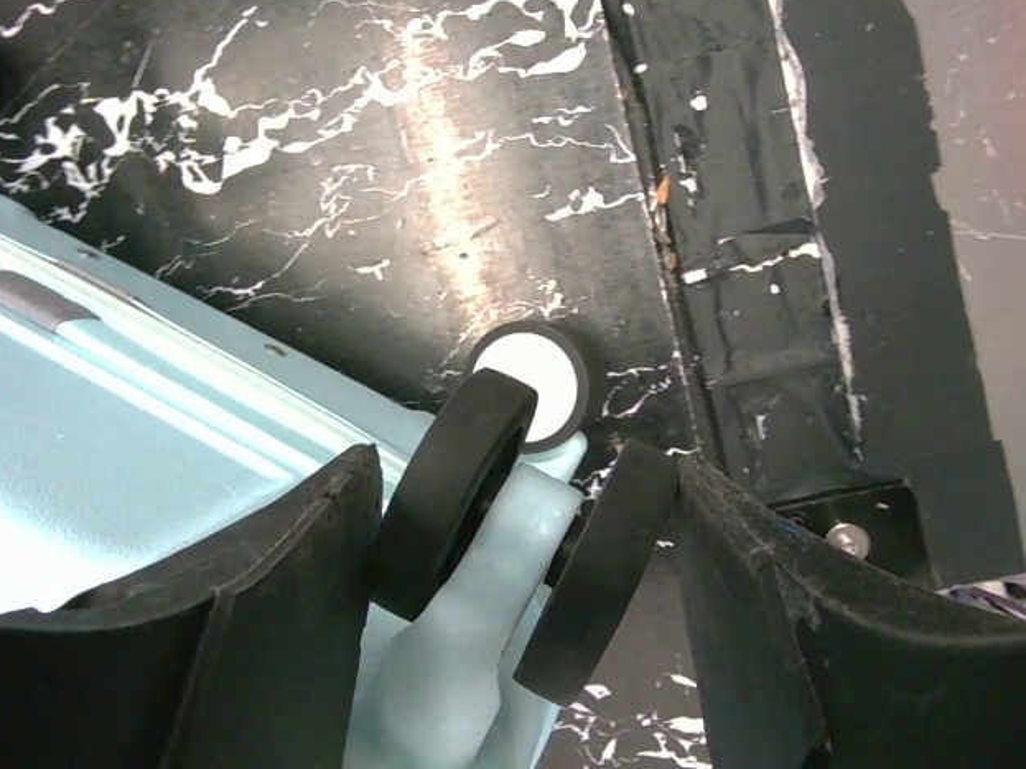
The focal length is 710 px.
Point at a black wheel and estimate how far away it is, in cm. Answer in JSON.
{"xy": [471, 443], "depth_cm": 12.5}
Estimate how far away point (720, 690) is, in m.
0.110
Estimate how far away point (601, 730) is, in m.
0.359
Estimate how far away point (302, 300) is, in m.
0.348
